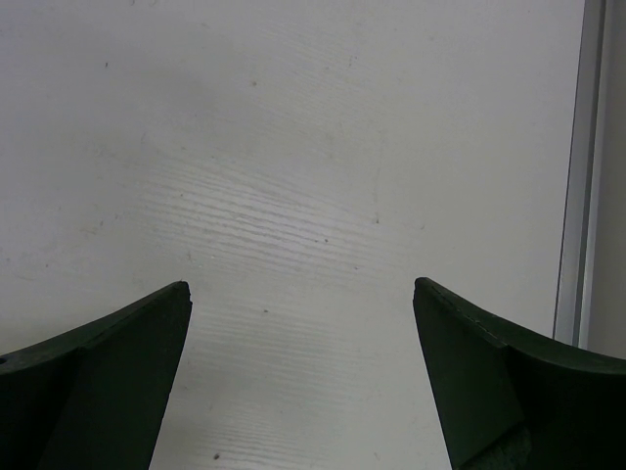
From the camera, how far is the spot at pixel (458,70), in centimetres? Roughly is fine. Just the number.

31

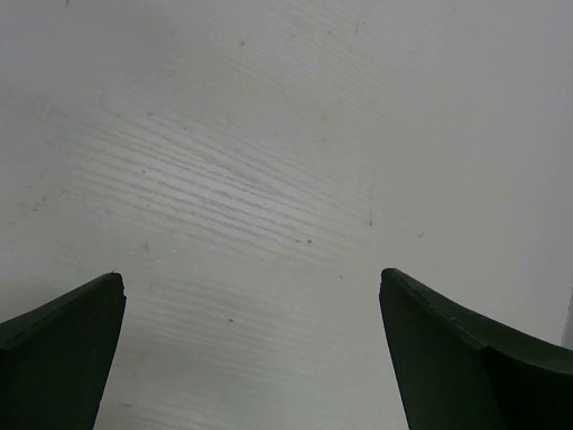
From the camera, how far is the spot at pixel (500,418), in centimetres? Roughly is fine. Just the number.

7

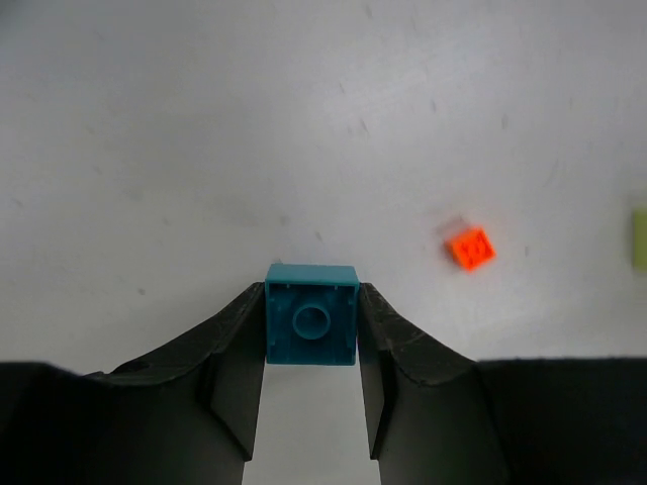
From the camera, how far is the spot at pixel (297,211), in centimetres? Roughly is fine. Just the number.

19

